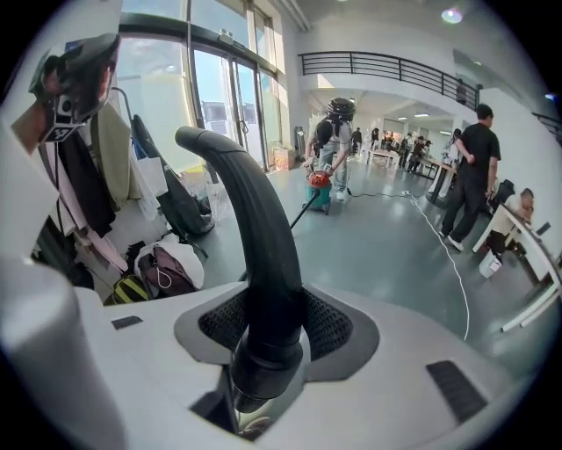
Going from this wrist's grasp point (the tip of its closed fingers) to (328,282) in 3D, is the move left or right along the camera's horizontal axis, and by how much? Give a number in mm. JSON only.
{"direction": "right", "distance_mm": 365}

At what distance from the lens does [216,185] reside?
1.573 m

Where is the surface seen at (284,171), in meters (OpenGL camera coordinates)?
(0.106, 1.241, -3.191)

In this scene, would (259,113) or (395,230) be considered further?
(259,113)

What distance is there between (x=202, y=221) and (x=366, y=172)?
3808mm

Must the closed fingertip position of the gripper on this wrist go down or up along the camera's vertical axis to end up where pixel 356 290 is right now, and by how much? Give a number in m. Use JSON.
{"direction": "down", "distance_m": 0.441}

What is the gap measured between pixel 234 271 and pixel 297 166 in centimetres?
333.9

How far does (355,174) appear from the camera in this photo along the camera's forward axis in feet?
9.396

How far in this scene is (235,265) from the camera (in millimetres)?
1053

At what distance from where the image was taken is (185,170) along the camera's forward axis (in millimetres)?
1456

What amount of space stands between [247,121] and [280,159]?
1.241 meters

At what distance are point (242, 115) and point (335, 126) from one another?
1.733 meters

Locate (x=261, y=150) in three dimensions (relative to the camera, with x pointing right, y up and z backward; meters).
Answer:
(-0.433, 1.639, -2.834)

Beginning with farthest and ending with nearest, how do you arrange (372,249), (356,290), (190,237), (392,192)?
1. (392,192)
2. (190,237)
3. (372,249)
4. (356,290)

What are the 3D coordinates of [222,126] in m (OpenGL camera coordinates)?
(-0.912, 1.514, -1.732)

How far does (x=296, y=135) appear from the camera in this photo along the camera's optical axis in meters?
3.563

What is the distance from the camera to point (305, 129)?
4.023 metres

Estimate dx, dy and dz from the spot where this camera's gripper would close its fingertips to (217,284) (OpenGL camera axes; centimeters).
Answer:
(-48.0, -44.0, -80.4)

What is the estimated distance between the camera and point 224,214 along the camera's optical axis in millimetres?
1688

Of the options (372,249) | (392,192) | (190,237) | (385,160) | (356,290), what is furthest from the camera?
(385,160)

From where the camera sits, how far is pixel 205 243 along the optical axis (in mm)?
1285

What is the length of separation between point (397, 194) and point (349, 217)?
4.866ft

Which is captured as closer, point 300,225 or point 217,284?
point 217,284

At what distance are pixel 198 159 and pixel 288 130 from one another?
2.684 meters

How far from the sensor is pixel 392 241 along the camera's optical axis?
1.105 metres

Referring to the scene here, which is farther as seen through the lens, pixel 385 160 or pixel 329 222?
pixel 385 160

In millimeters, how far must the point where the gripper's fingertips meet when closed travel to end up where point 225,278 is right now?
1031
